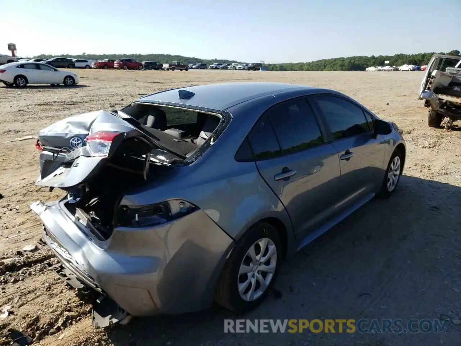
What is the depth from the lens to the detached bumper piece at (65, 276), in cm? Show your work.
Edges: (49, 262), (82, 289)
Actual size across the view ≈ 33.5 cm
Size in the image = √((82 − 49)² + (289 − 262)²) = 43 px
Focal length ≈ 360 px
Distance from the camera = focal length × actual size / size in the image = 360 × 33.5 / 43 = 280.5 cm
